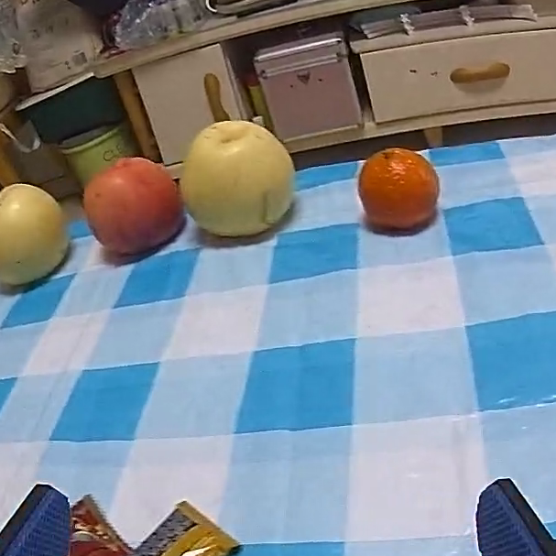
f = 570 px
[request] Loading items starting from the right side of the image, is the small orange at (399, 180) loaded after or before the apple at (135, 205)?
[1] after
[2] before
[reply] 2
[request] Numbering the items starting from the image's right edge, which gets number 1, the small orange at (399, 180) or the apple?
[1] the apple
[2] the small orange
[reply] 2
